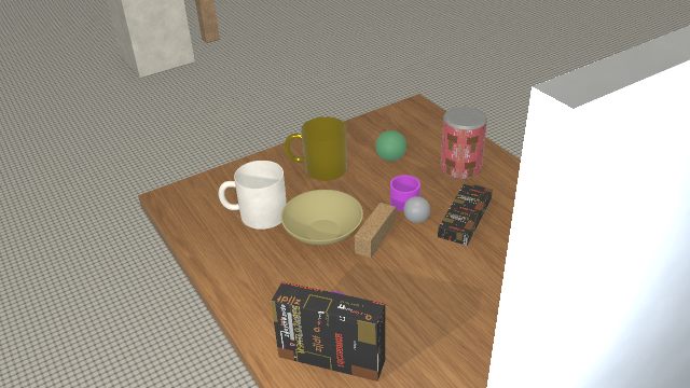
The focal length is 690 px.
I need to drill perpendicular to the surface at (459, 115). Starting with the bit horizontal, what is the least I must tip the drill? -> About 90°
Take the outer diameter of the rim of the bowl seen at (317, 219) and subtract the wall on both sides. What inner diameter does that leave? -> About 12.6cm
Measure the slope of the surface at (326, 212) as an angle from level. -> About 34°
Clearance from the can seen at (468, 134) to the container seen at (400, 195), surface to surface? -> About 8.1cm
